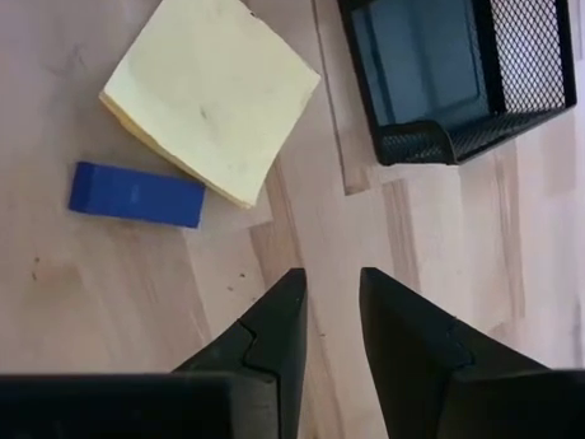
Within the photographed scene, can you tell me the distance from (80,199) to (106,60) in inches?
2.16

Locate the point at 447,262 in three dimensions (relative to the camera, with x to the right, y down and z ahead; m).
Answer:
(0.100, 0.028, 0.265)

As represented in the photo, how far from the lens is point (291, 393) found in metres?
0.073

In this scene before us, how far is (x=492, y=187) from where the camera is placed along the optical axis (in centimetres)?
27.7

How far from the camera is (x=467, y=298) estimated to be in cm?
27.9

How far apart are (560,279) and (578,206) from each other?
0.061 metres

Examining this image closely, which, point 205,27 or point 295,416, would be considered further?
point 205,27

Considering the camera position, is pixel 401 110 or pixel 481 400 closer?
pixel 481 400

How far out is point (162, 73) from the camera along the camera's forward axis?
0.556 feet

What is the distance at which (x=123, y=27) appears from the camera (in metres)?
0.163

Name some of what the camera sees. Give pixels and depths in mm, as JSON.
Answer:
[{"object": "small block", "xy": [136, 195], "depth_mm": 166}]

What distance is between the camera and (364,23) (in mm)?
209

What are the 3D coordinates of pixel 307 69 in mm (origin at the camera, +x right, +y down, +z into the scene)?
(7, -73, 201)

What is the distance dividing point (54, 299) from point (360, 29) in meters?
0.186

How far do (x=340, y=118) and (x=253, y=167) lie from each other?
56 mm

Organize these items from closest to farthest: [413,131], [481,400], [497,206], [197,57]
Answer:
[481,400] < [197,57] < [413,131] < [497,206]

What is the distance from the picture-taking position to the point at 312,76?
20.2cm

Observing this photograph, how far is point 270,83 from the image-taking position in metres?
0.192
